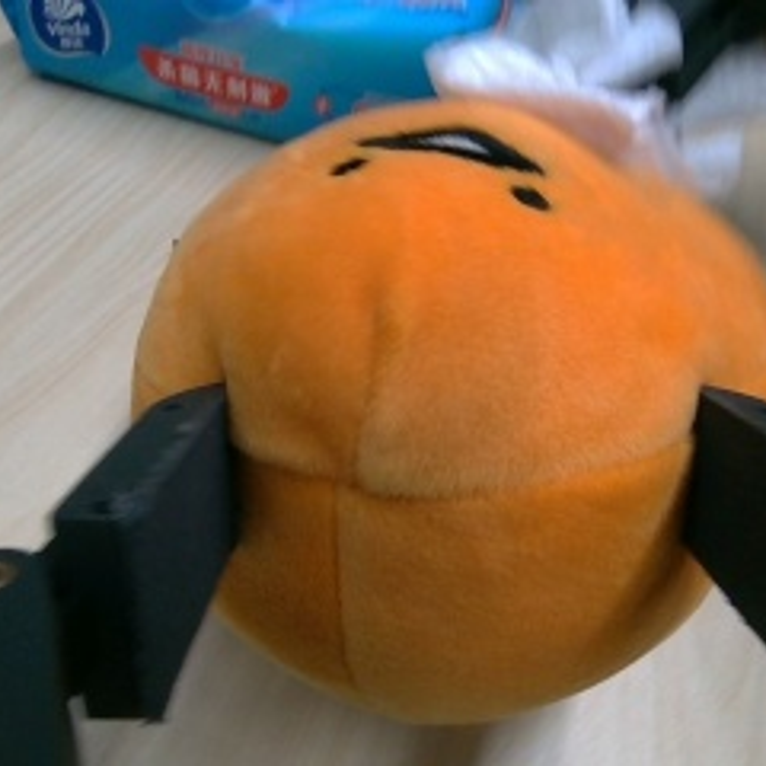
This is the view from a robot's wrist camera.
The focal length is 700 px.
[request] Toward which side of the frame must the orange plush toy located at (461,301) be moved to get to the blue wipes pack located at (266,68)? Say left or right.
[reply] left
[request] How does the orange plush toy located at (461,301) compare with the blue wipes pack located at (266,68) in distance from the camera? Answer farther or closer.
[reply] closer
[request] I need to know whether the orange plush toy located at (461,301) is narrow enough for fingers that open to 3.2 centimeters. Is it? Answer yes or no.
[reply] no
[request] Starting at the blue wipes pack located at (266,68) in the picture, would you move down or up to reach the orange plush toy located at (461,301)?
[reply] down
